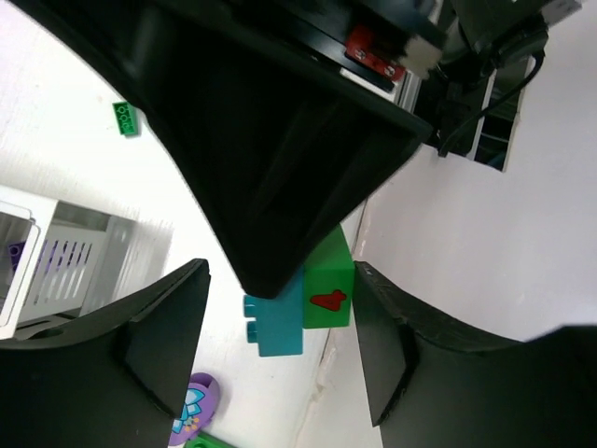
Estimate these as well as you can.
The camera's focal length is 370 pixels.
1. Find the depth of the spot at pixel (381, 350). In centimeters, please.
That's 10.0 cm.
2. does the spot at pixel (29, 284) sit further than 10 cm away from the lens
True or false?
True
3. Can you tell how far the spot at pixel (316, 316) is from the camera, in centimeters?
Approximately 14.6 cm.
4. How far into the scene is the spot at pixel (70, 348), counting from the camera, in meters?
About 0.061 m.
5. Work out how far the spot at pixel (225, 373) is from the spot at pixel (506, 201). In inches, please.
It comes to 13.5 in.
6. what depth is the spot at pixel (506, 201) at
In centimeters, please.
Roughly 38.5 cm from the viewpoint.
